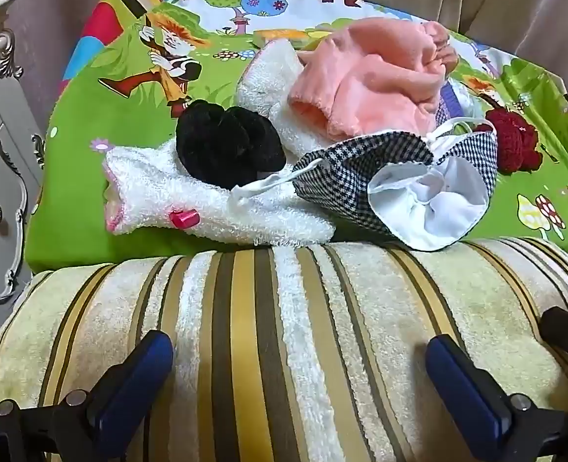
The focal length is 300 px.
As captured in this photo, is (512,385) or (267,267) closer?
(512,385)

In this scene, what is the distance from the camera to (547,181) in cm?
32.3

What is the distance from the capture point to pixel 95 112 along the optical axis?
0.727 feet

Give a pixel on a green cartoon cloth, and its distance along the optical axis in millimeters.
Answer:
(73, 126), 204 millimeters

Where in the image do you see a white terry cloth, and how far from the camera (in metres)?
[205,200], 0.166 metres

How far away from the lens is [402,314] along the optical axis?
11.9 cm

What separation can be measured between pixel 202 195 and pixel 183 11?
0.486 meters

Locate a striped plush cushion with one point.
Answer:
(295, 348)

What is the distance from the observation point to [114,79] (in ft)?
0.824

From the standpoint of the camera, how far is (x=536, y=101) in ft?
1.452

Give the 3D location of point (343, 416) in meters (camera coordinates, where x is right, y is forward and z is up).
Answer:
(0.019, 0.083, -0.060)

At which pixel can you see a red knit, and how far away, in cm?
[514, 139], 27.9 cm

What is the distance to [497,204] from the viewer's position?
27.1 centimetres

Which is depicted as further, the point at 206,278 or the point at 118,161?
the point at 118,161

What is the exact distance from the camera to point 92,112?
219 mm

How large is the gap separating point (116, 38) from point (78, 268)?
272 millimetres

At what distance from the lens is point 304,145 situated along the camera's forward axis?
223 millimetres

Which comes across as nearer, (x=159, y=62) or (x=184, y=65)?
(x=159, y=62)

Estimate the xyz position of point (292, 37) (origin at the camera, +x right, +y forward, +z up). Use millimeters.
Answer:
(9, 400, 299)

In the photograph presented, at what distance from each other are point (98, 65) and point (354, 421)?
0.349 metres

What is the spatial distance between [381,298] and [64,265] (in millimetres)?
227
